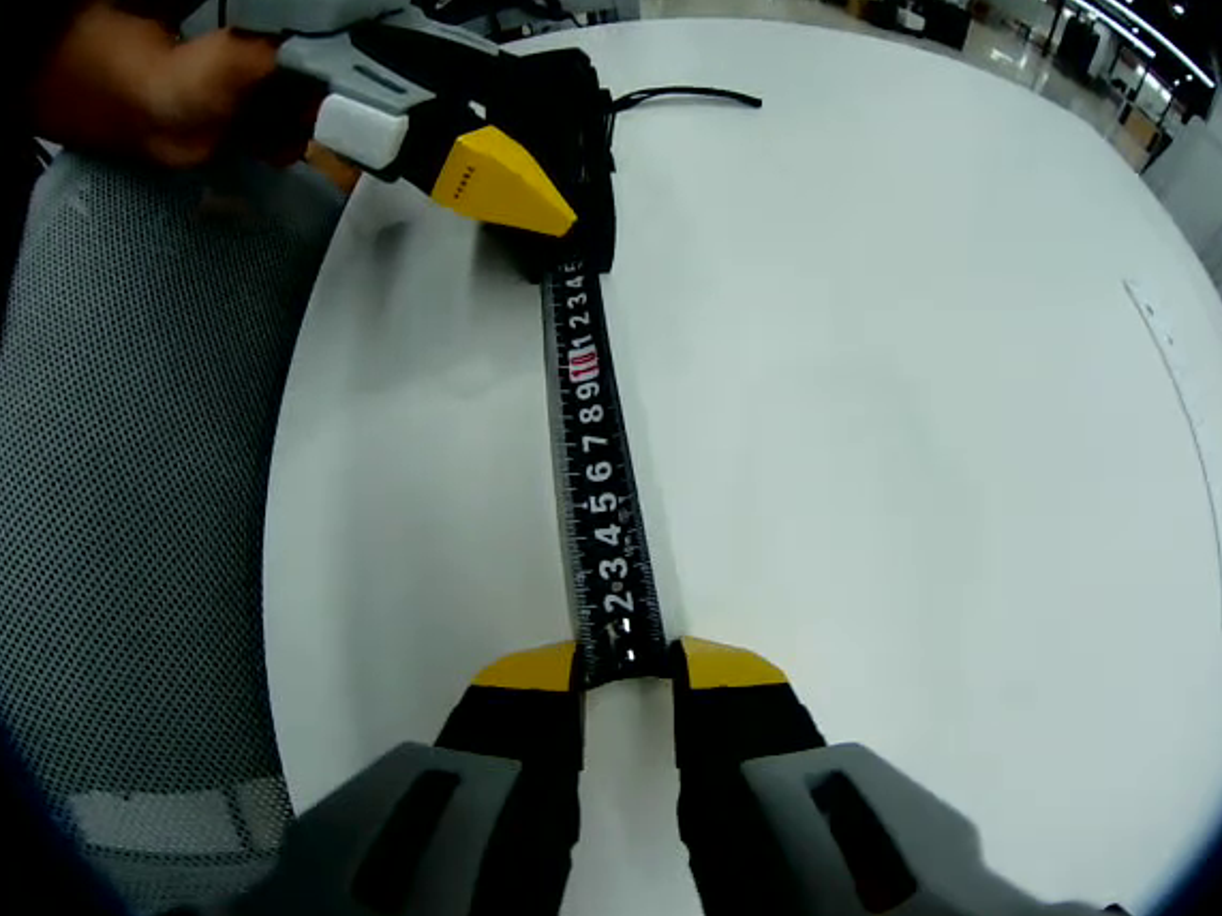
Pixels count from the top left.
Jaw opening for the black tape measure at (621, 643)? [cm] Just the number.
2.2
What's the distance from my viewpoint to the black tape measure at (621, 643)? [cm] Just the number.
11.3
